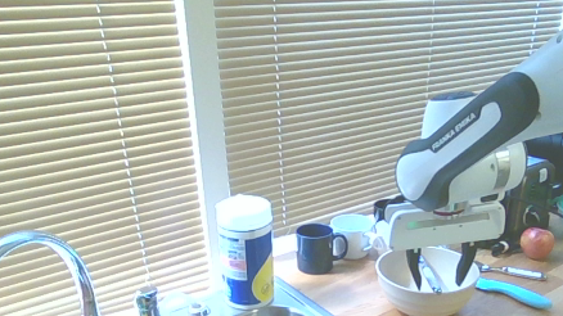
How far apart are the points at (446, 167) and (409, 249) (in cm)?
27.7
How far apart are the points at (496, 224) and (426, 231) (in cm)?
11.8
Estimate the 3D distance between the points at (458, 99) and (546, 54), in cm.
22.8
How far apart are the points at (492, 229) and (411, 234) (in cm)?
13.6
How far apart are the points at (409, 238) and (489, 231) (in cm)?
13.4
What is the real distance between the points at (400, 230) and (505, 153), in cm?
22.0
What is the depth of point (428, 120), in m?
0.757
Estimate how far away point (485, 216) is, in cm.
84.2
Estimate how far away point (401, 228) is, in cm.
84.2
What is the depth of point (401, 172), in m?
0.690
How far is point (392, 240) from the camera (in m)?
0.853
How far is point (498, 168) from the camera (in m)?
0.671
